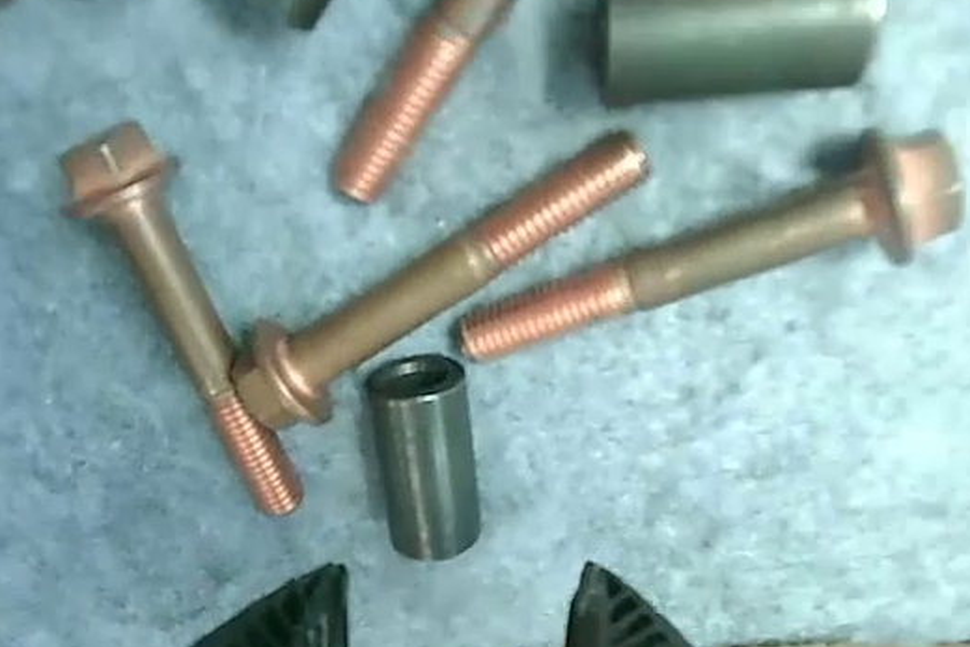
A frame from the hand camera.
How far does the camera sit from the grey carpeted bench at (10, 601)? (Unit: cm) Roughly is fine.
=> Around 19 cm
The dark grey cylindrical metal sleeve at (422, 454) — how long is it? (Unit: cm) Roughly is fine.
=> Around 4 cm
